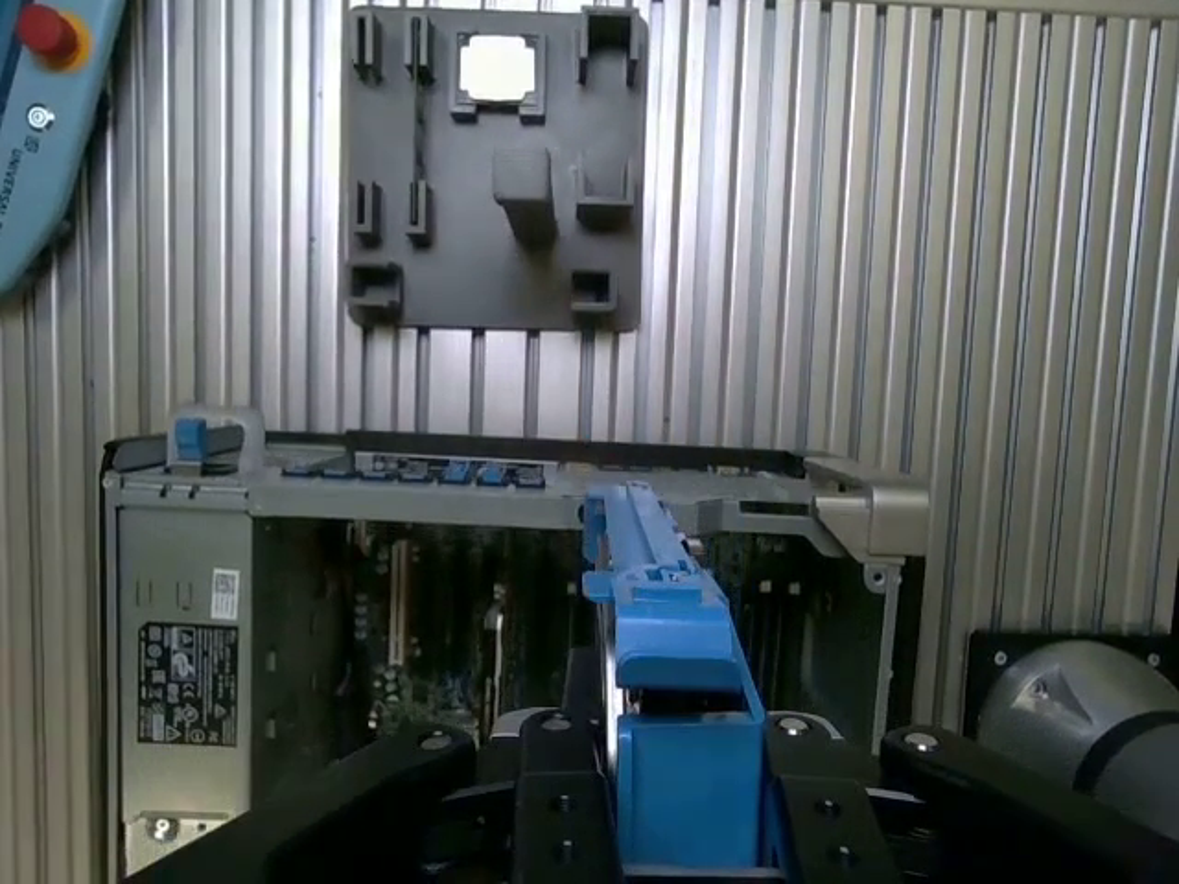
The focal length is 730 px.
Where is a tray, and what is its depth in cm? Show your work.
Pixel: (498, 240)
Edge pixels: (346, 167), (641, 169)
Apparent size = sqrt((641 - 346)^2 + (169 - 167)^2) = 295 px
True size ≈ 20.3 cm
Distance from the camera = focal length * true size / apparent size = 730 * 20.3 / 295 = 50.2 cm
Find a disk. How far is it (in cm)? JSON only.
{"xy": [665, 617], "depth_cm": 11.7}
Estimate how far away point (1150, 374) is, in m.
0.538
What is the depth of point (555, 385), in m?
0.521
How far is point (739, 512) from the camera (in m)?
0.378
